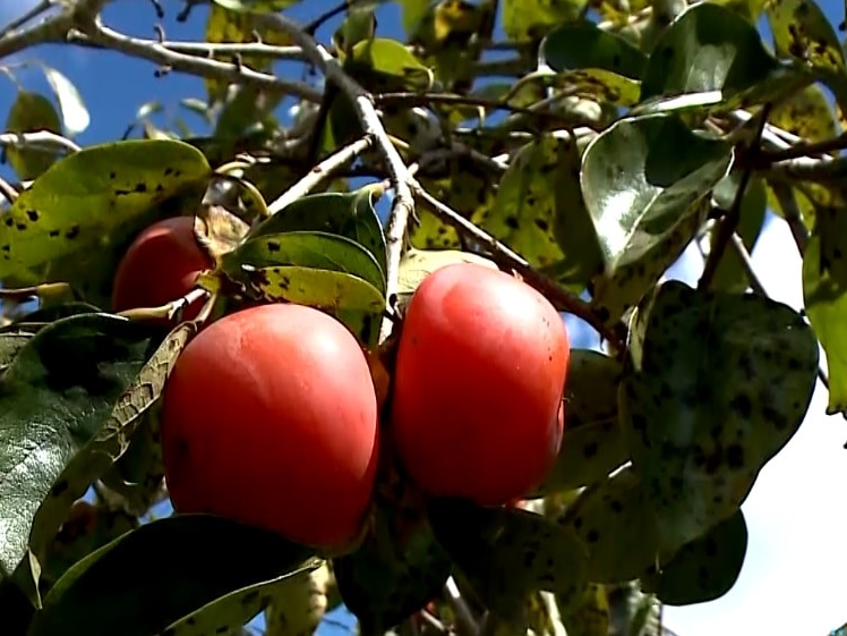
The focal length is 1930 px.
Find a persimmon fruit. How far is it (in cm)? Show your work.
Position in the image: (274, 424)
Edges: (229, 315), (324, 547)
Size in pixels = √((324 - 229)² + (547 - 315)²) = 251 px
Actual size ≈ 7.3 cm
Depth = focal length × actual size / size in pixels = 1930 × 7.3 / 251 = 56.1 cm
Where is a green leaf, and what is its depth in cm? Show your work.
Position in the image: (711, 400)
Edges: (670, 548), (741, 294)
Size in pixels = √((741 - 670)² + (548 - 294)²) = 264 px
Actual size ≈ 8.7 cm
Depth = focal length × actual size / size in pixels = 1930 × 8.7 / 264 = 63.6 cm
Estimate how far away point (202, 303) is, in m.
0.635
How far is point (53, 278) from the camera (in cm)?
71.8
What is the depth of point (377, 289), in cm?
59.7
